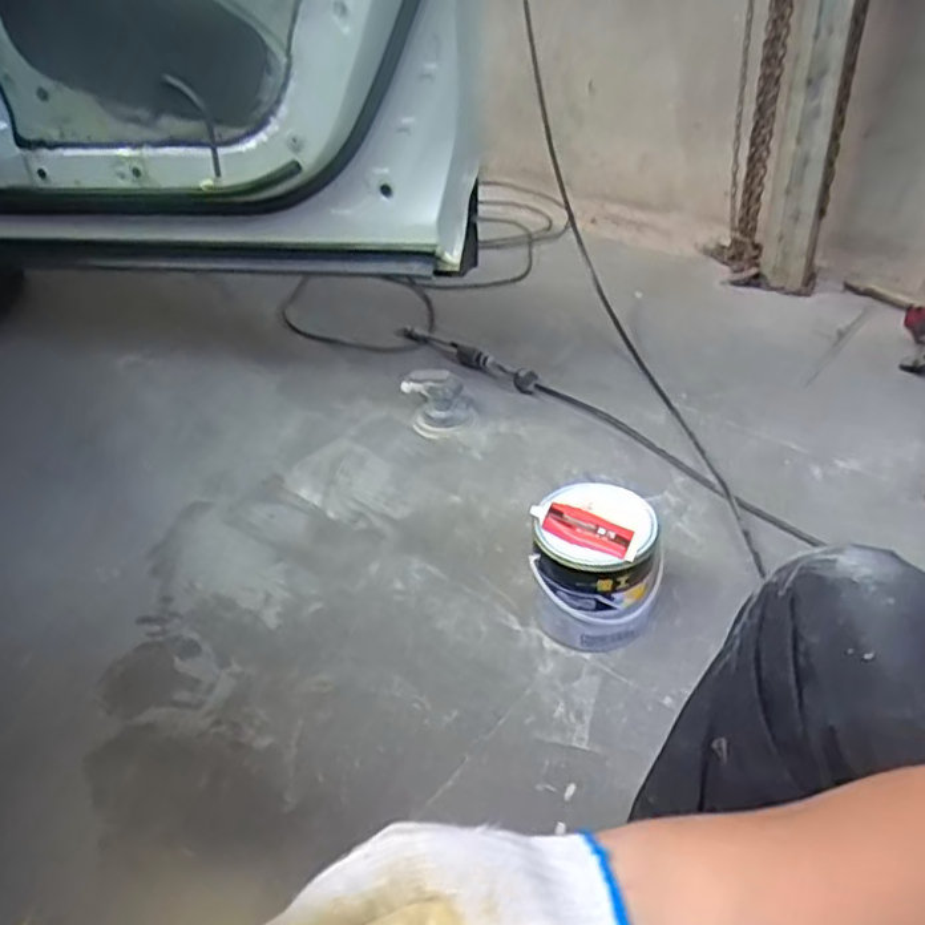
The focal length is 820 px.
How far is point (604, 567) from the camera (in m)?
0.98
